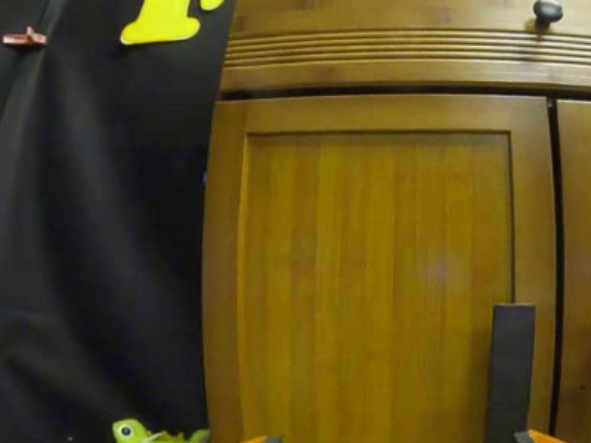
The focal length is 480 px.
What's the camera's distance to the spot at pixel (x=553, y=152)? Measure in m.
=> 0.336 m
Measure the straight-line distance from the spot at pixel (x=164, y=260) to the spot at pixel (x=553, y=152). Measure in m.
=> 0.739 m
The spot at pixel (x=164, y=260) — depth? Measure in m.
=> 0.893 m
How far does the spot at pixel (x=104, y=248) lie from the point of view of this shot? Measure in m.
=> 0.902 m
